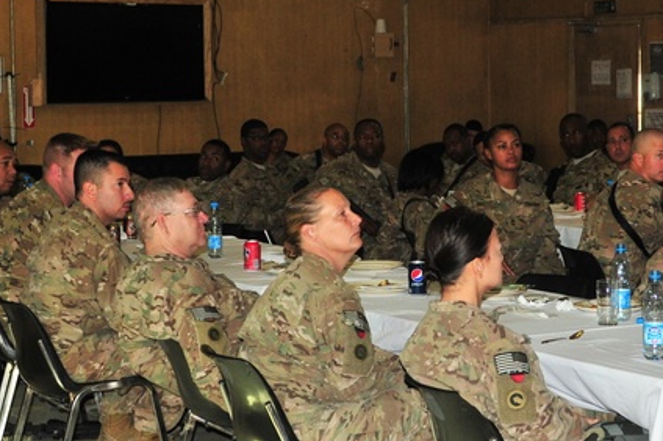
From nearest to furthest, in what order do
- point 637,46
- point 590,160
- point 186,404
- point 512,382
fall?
point 512,382 < point 186,404 < point 590,160 < point 637,46

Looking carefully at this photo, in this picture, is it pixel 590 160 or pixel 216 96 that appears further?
pixel 216 96

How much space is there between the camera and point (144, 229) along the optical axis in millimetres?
5904

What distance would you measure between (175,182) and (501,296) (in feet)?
4.37

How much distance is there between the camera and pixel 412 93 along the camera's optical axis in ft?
55.7

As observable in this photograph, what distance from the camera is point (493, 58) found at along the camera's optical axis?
17319 mm

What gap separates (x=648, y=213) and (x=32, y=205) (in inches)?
121

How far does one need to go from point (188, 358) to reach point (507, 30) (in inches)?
477

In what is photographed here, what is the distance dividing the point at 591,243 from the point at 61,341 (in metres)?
2.64

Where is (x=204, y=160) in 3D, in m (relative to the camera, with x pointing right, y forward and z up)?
(-1.06, 12.96, 0.51)

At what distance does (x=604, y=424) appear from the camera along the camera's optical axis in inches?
181

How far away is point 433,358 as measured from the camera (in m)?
4.30

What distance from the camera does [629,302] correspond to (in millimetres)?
5349

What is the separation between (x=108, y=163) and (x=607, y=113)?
9.57 metres

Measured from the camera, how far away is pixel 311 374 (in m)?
4.86

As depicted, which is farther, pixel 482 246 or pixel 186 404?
pixel 186 404

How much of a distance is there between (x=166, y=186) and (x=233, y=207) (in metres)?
6.38

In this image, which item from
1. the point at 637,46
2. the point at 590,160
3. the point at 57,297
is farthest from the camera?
the point at 637,46

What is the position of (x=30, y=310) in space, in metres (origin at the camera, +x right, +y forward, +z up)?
(-1.17, 6.08, -0.35)

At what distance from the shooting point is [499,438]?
157 inches

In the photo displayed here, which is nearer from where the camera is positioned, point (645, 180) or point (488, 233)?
point (488, 233)

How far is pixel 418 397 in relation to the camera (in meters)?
4.94

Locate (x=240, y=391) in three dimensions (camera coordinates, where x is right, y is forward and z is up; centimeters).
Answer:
(-28, 482, -53)
